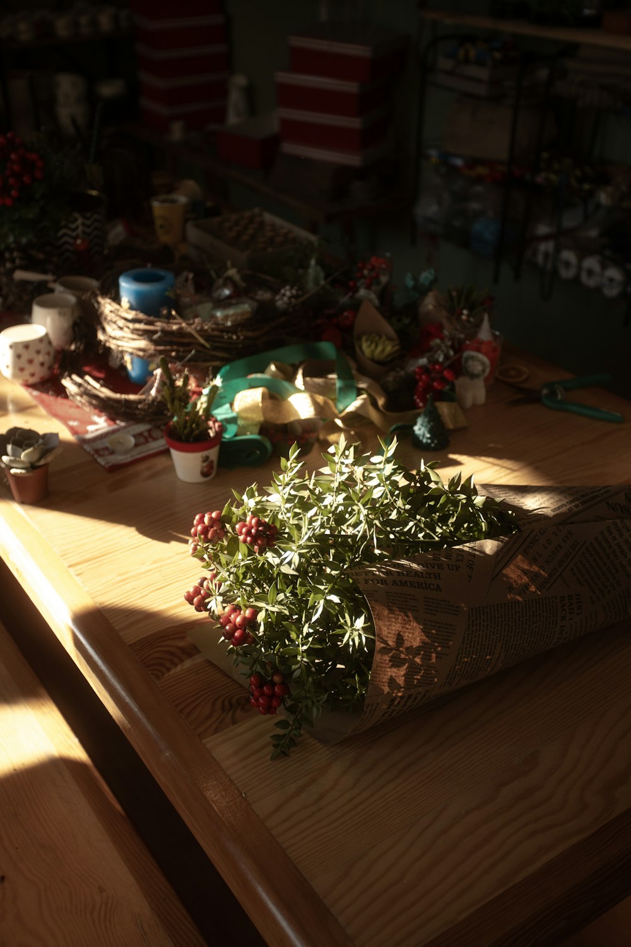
How far into the scene is the gold ribbon at (325, 407), counting from the camera (m)? Digits only.
1.75
From the camera's point of view, which is nearer: the green foliage bouquet or the green ribbon at (276, 386)?
green foliage bouquet
